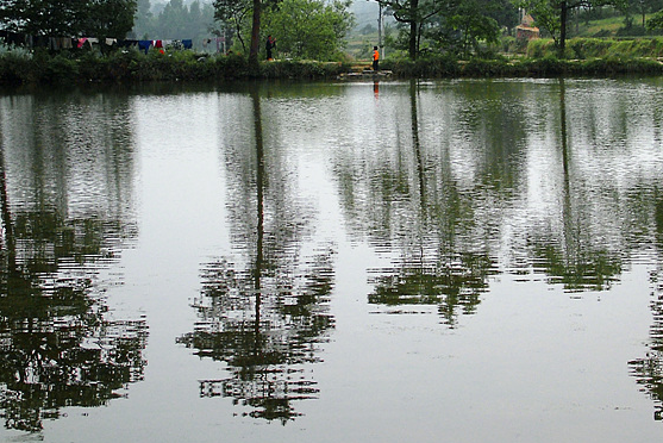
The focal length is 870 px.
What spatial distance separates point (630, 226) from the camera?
8464 millimetres

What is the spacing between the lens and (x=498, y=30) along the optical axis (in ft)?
154

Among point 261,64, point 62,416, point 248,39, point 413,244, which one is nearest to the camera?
point 62,416

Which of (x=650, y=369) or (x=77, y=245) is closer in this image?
(x=650, y=369)

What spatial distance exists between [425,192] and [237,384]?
6305 millimetres

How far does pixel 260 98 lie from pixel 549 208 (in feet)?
68.7

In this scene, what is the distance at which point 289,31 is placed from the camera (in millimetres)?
64516

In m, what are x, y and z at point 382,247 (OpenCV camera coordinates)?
(0.47, 0.23, 7.95)

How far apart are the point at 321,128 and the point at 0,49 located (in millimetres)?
29570

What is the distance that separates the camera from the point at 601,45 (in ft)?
206

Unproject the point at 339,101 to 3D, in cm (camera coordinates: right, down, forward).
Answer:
(26, -376, 2719)

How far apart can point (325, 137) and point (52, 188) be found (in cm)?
649

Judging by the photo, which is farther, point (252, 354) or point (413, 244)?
point (413, 244)

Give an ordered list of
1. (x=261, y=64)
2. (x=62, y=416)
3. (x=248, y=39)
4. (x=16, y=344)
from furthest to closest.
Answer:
1. (x=248, y=39)
2. (x=261, y=64)
3. (x=16, y=344)
4. (x=62, y=416)

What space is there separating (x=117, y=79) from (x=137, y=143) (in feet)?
86.9

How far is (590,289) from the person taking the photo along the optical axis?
6.36 meters

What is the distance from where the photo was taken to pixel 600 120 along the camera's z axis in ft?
62.5

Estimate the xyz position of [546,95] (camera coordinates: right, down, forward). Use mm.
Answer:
(6962, -4057, 27757)

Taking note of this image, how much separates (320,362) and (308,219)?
428cm

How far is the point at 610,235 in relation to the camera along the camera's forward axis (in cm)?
812

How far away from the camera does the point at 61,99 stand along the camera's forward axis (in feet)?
97.3

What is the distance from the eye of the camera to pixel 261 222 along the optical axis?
922 centimetres

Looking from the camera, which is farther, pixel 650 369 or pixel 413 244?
pixel 413 244
